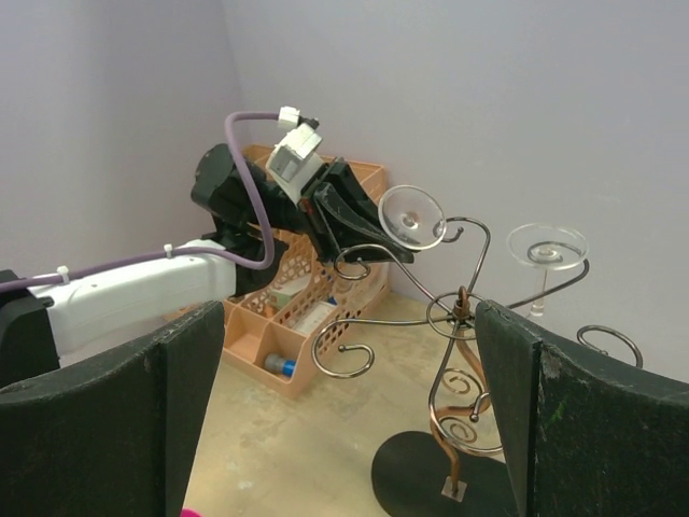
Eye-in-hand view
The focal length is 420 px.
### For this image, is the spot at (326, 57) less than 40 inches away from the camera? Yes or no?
Yes.

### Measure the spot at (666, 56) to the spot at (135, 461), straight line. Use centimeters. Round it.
60 centimeters.

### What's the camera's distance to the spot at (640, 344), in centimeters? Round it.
64 centimeters.

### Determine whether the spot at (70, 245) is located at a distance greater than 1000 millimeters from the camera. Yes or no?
No.

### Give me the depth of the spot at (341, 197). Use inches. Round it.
17 inches.

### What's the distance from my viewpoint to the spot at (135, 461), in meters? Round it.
0.09 meters.

